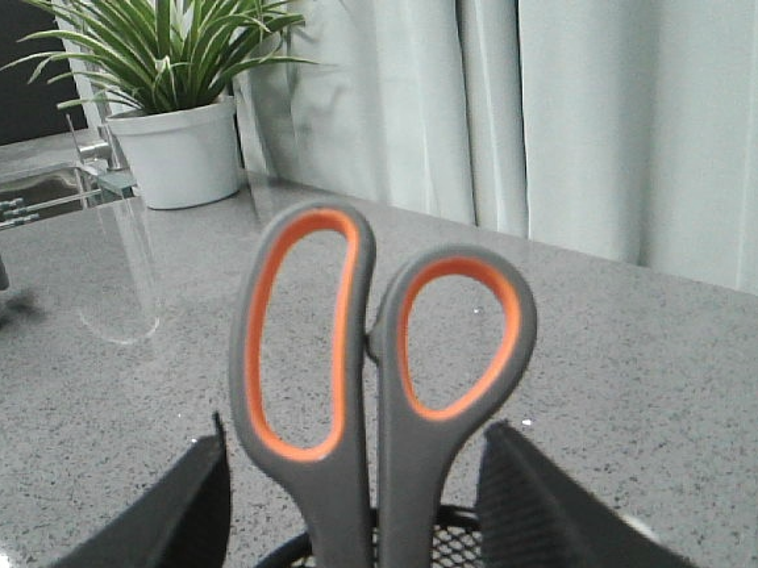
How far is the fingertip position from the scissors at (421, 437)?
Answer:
0.8 inches
